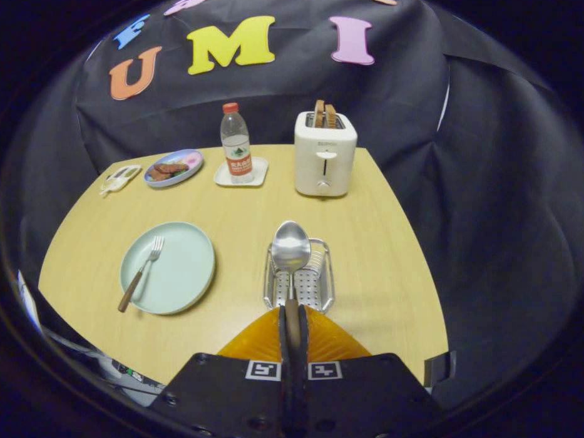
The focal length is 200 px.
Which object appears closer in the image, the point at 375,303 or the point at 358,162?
the point at 375,303

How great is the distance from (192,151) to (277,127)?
1.114 ft

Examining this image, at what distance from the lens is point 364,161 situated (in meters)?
0.57

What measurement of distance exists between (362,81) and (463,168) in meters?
0.52

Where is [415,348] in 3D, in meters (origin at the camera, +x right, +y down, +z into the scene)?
(0.174, 0.211, 0.182)

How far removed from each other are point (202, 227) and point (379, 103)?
77.4 cm

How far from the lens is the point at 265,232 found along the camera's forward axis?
381 mm

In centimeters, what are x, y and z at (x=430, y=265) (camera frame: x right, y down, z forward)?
(60.7, 23.4, 70.7)

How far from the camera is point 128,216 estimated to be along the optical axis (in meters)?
0.42

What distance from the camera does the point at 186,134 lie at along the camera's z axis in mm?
717

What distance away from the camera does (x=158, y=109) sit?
0.60 m

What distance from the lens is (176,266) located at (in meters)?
0.31

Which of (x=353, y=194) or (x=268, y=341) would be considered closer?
(x=268, y=341)

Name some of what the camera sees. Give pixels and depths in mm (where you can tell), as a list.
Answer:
- wire cutlery holder (323, 276)
- water bottle (236, 143)
- white toaster (325, 155): 345 mm
- small dish (119, 178)
- metal spoon (291, 248)
- fork (141, 273): 277 mm

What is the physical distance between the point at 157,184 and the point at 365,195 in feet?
1.84

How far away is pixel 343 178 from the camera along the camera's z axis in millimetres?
396

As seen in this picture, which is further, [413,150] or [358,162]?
[413,150]

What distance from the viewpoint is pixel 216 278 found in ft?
0.99
